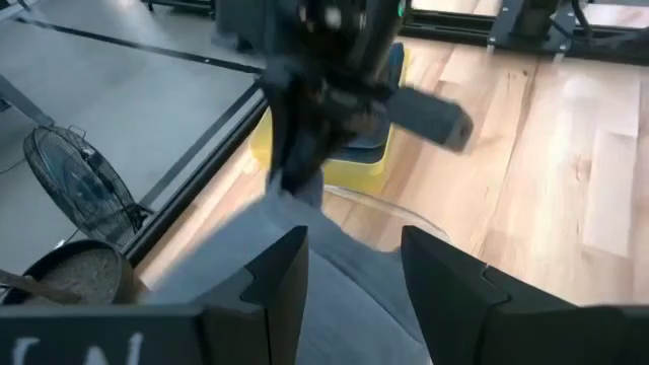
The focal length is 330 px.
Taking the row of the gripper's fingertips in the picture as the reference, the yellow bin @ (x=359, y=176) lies above it.
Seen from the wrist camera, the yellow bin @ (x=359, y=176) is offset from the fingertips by 30 mm right.
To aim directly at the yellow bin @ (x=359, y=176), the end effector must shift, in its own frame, down.
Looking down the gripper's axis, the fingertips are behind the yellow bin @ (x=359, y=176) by 303 mm.
